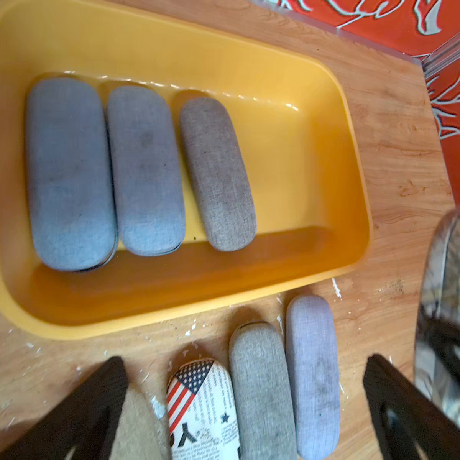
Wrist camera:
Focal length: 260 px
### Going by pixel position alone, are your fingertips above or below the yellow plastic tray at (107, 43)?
below

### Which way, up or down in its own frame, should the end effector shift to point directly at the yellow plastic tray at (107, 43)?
up

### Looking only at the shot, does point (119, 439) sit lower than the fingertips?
yes

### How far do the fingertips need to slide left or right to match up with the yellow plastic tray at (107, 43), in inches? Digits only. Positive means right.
-4.9

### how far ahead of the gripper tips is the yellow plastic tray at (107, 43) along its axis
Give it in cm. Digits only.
22.1

